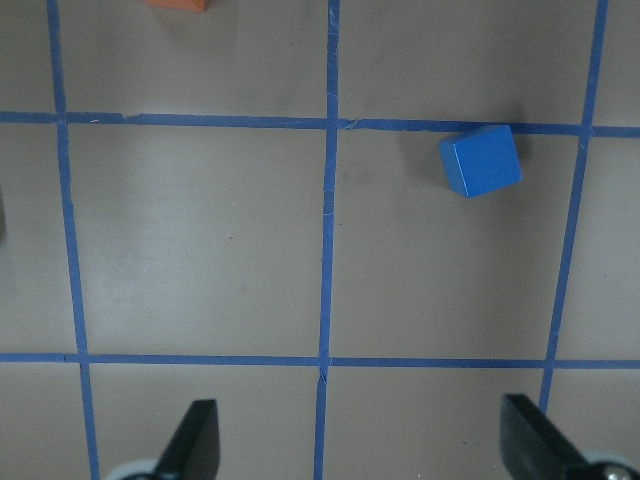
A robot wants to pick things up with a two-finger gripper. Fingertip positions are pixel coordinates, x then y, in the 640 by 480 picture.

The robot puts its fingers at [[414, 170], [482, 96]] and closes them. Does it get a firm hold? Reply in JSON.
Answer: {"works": false, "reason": "slips"}

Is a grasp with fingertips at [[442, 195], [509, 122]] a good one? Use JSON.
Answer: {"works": true}

